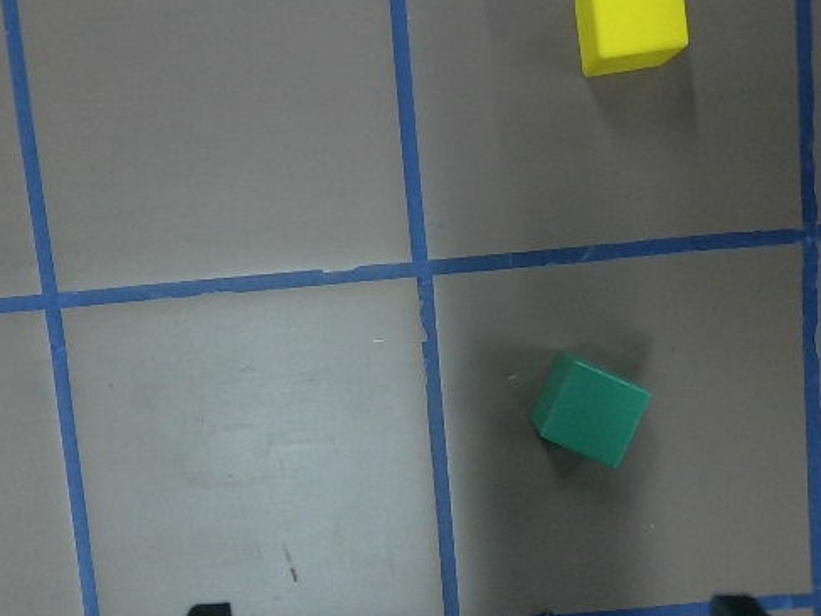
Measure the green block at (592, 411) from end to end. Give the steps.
Physical size ≈ 5.6 cm
Endpoints: (544, 390), (635, 431)
Size in pixels = √((635 − 544)² + (431 − 390)²) = 100 px
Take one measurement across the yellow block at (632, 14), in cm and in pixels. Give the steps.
Physical size ≈ 5.8 cm
Endpoints: (578, 21), (684, 9)
Size in pixels = √((684 − 578)² + (21 − 9)²) = 107 px
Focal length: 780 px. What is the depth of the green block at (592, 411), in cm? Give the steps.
Depth = focal length × physical size ÷ size in pixels = 780 × 5.6 ÷ 100 = 43.7 cm
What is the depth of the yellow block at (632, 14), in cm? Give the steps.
Depth = focal length × physical size ÷ size in pixels = 780 × 5.8 ÷ 107 = 42.3 cm
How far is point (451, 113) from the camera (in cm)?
48.2
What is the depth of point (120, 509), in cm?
51.5
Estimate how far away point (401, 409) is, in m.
0.50
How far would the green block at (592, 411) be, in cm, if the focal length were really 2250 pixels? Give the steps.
Depth = focal length × physical size ÷ size in pixels = 2250 × 5.6 ÷ 100 = 126.0 cm
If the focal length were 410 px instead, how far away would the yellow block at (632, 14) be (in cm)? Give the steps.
Depth = focal length × physical size ÷ size in pixels = 410 × 5.8 ÷ 107 = 22.2 cm
